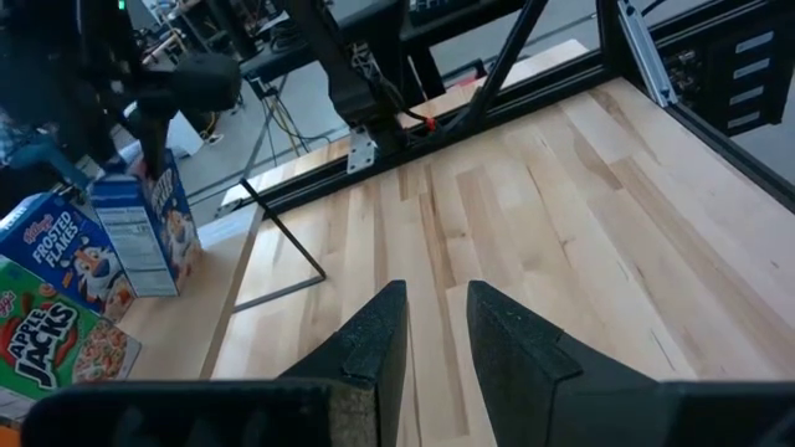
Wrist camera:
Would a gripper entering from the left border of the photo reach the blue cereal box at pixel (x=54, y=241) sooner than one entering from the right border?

yes

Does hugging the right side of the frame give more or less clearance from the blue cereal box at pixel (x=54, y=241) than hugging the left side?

more

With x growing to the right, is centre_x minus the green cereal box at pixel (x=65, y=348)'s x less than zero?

no

